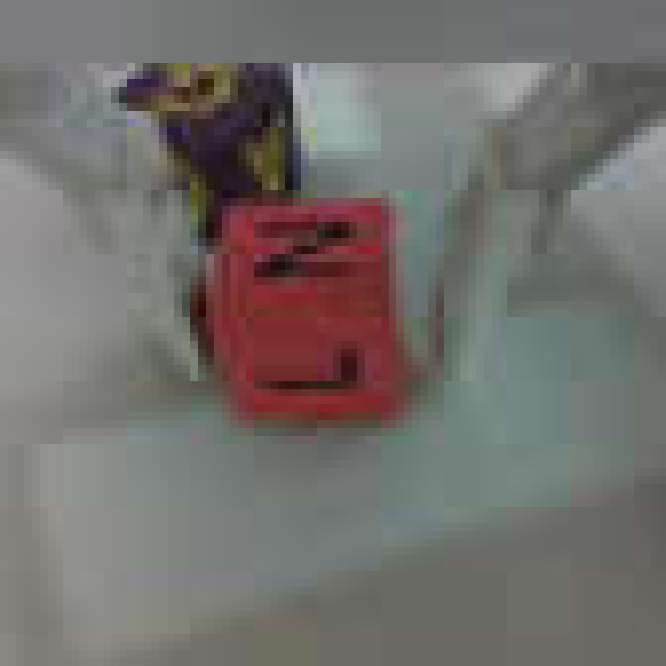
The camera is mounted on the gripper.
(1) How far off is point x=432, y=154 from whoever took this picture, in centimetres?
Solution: It's about 22.6 cm away.
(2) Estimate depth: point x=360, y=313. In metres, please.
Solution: About 0.162 m.
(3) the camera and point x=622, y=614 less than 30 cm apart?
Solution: yes
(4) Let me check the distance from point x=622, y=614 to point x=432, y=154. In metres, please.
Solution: Close to 0.130 m.
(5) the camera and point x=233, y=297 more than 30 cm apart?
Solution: no
